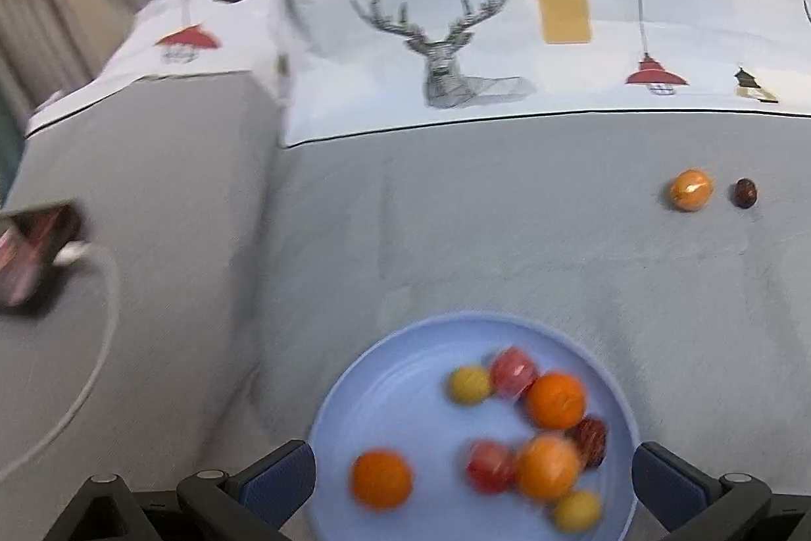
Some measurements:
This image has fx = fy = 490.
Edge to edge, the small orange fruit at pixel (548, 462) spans 3.6 centimeters.
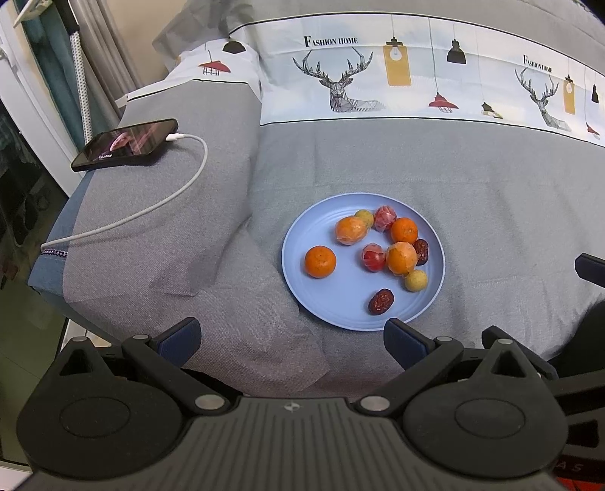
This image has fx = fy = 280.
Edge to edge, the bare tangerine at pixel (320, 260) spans 3.7 centimeters.
